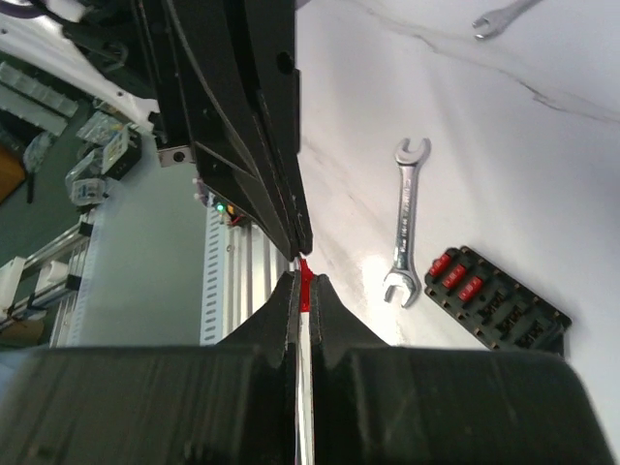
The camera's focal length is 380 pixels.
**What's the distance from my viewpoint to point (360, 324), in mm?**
about 92 millimeters

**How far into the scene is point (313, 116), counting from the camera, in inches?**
about 20.2 inches

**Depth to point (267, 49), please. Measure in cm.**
about 15.3 centimeters

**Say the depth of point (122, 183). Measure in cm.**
about 82.5 centimeters

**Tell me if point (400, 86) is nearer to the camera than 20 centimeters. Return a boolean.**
false

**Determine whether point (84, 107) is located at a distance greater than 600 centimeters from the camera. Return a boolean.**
false

